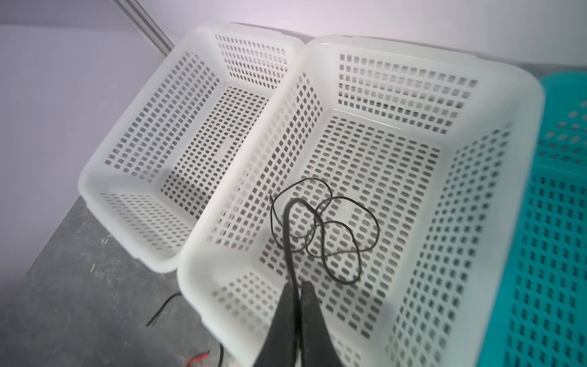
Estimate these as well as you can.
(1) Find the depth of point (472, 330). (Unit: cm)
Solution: 14.9 cm
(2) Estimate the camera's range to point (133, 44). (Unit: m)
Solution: 0.525 m
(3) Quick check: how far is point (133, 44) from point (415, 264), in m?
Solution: 0.750 m
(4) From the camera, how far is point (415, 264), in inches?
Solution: 9.6 in
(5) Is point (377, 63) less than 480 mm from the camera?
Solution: yes
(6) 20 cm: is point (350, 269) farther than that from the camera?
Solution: yes
